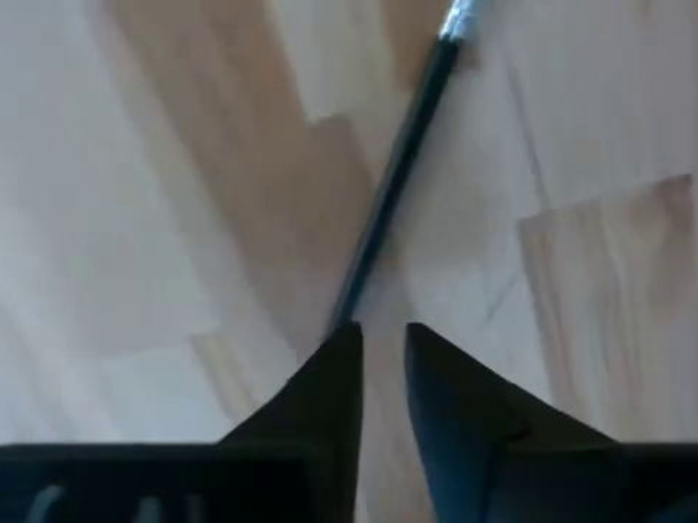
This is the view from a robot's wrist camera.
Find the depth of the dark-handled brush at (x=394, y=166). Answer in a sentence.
Along the camera's viewing axis, the dark-handled brush at (x=394, y=166) is 12.0 cm out.
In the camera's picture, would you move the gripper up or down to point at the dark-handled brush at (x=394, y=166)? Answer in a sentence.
From the wrist cam's viewpoint, getting the tool on the dark-handled brush at (x=394, y=166) means going up.
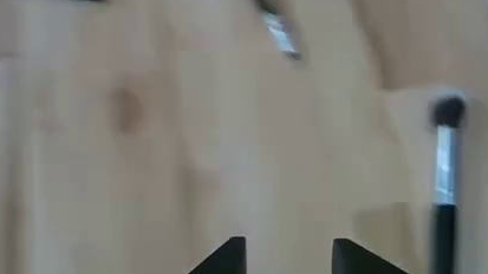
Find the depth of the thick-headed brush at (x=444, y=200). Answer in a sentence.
Along the camera's viewing axis, the thick-headed brush at (x=444, y=200) is 21.3 cm out.
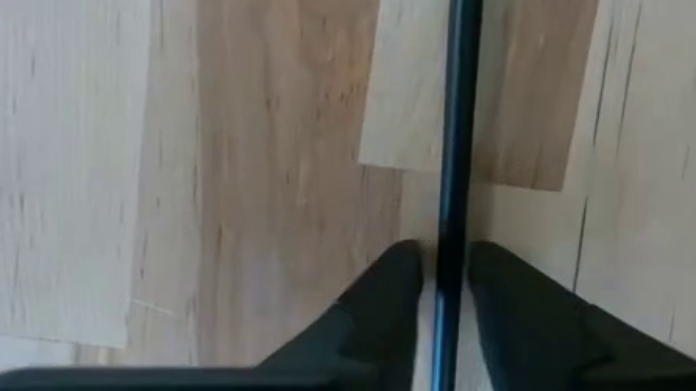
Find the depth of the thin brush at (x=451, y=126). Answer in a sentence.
Along the camera's viewing axis, the thin brush at (x=451, y=126) is 10.1 cm out.
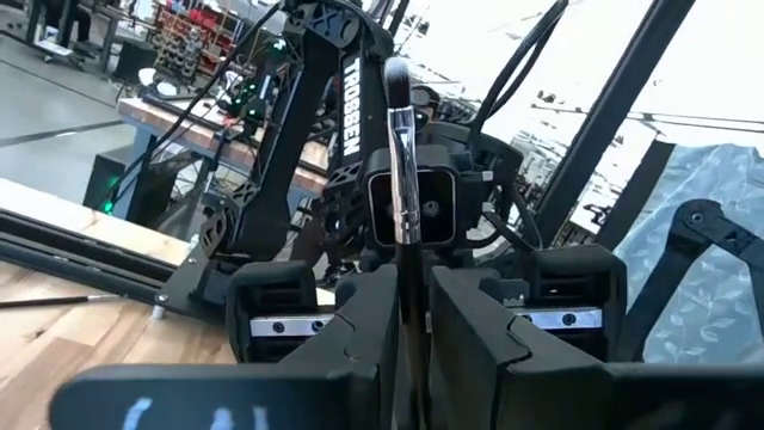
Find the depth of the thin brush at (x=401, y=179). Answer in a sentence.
Along the camera's viewing axis, the thin brush at (x=401, y=179) is 9.2 cm out.
